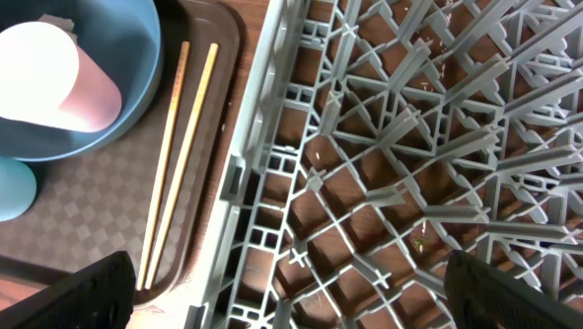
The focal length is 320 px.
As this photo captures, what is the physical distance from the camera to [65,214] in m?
0.30

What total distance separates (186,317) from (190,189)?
13.1 centimetres

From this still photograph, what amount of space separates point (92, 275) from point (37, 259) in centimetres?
29.6

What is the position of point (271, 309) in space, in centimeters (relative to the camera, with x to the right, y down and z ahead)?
(-1.7, 12.3, 27.2)

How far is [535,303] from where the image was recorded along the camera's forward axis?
0.07 m

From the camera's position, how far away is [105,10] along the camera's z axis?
1.050ft

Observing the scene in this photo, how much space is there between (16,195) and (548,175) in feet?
1.55

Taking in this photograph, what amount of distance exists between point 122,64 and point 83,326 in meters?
0.30

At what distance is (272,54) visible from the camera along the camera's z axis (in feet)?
0.73

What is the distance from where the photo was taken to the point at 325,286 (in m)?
0.27

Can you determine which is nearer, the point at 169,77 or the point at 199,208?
the point at 199,208

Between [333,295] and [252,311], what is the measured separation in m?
0.07

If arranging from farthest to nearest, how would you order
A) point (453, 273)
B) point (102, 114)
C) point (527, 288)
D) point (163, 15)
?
1. point (163, 15)
2. point (102, 114)
3. point (453, 273)
4. point (527, 288)

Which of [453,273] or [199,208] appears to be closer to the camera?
[453,273]

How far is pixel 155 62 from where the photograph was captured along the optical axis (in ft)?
0.87

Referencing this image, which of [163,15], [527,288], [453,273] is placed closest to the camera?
[527,288]

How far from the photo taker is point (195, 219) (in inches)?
11.54

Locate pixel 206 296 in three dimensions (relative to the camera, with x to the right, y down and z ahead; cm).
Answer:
(-5.3, 8.2, 19.8)

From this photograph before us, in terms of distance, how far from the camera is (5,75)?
22.6cm

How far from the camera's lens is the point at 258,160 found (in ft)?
0.85

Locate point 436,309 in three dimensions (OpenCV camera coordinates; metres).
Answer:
(0.125, 0.125, 0.279)

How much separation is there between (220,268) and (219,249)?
0.02 metres

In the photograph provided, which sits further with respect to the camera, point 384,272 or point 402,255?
point 402,255
